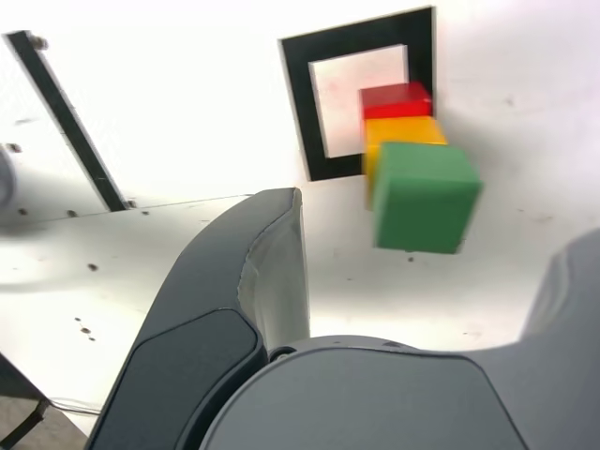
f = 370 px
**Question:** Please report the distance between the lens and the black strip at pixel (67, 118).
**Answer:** 11.3 inches from the camera.

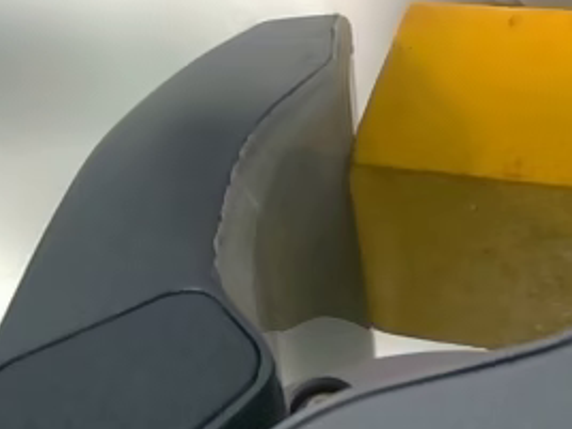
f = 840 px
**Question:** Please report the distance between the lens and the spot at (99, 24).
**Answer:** 8.8 inches from the camera.

